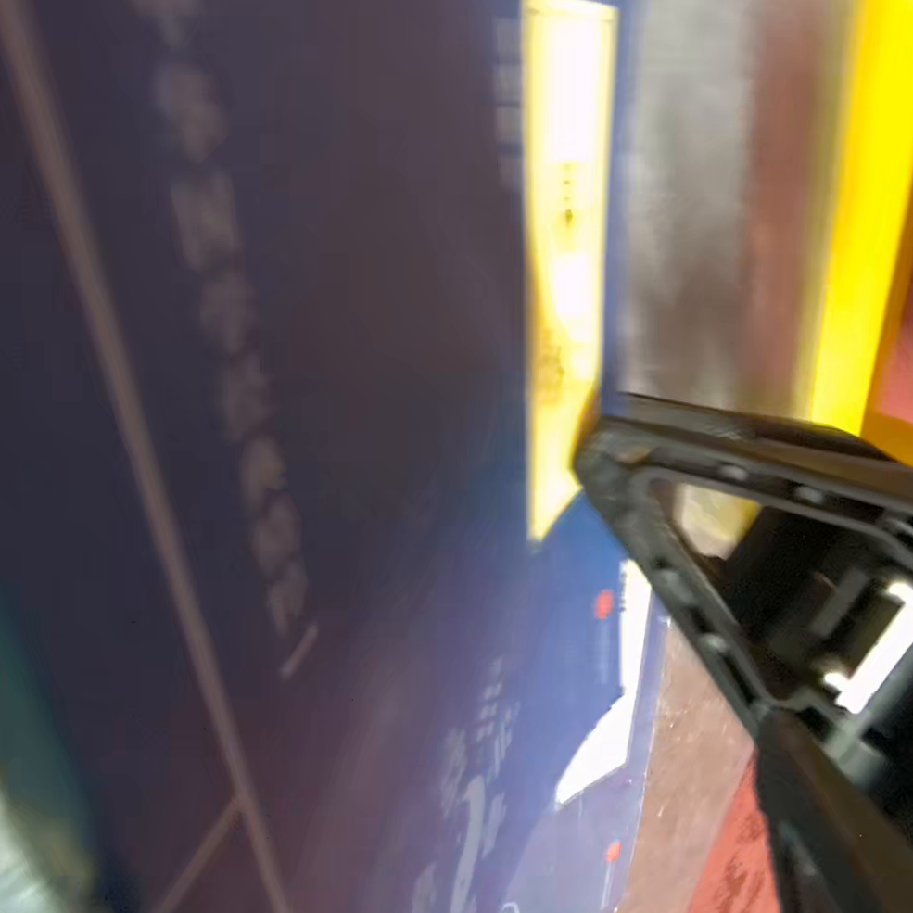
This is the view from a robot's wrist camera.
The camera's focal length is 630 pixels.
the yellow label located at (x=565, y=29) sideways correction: 3 millimeters to the right
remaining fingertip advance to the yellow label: 73 millimeters
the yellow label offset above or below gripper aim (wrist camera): 92 millimeters up
